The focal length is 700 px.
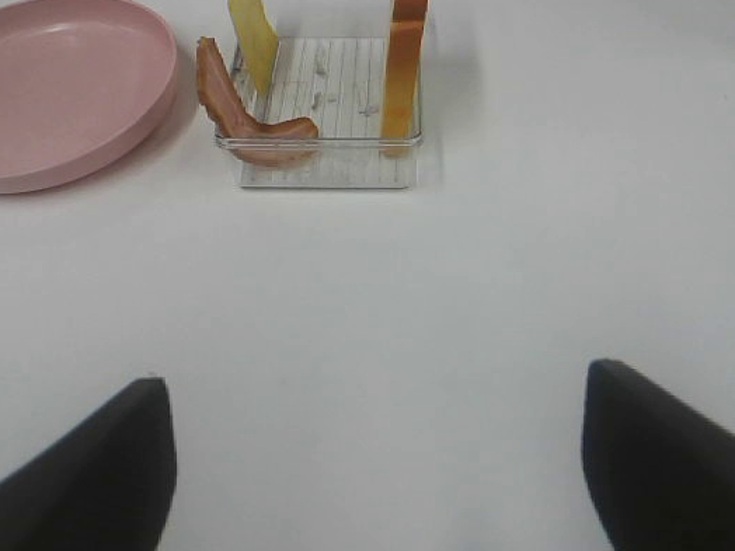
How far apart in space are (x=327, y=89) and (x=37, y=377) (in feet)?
0.949

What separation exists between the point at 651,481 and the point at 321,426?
288 millimetres

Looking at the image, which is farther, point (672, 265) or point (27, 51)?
point (27, 51)

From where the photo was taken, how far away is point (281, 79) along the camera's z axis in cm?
54.6

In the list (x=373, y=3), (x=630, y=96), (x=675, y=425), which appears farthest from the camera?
(x=373, y=3)

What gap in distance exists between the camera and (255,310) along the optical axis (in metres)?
0.419

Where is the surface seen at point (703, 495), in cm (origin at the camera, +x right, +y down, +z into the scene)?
(4.0, 2.6, 8.5)

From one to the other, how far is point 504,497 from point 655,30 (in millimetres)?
413

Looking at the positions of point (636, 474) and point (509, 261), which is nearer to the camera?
point (636, 474)

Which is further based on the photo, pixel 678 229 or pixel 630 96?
pixel 630 96

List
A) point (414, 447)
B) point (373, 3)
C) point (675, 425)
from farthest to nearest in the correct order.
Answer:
point (373, 3), point (414, 447), point (675, 425)

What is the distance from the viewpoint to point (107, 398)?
389 mm

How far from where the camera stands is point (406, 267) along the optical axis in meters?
0.435

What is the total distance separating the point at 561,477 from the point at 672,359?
9.7 centimetres

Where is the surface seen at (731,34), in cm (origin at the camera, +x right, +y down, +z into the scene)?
(29.3, -19.5, 56.1)

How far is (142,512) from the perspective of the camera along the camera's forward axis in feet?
0.349

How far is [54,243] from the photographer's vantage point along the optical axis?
0.455 m

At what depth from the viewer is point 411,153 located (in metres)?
0.458

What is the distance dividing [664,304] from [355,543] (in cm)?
22.1

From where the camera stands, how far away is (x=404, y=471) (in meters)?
0.360

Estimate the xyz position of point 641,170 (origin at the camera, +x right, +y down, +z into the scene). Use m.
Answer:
(0.187, -0.072, 0.476)

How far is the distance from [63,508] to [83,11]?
0.583m

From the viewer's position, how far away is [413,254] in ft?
1.445
